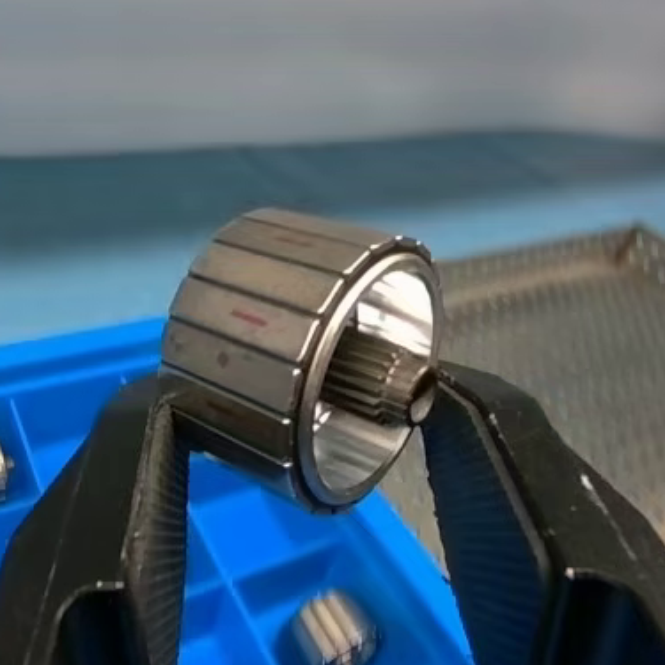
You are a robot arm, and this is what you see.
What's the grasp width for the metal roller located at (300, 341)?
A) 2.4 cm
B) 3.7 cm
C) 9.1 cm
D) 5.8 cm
B
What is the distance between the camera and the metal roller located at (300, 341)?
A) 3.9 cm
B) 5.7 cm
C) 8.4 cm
C
